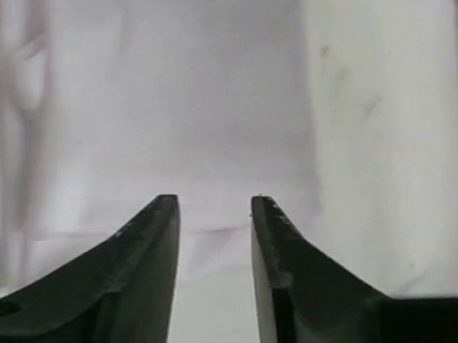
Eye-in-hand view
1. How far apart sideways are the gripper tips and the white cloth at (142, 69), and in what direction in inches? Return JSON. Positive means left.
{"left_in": 1.2}
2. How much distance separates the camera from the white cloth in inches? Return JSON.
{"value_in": 8.8}
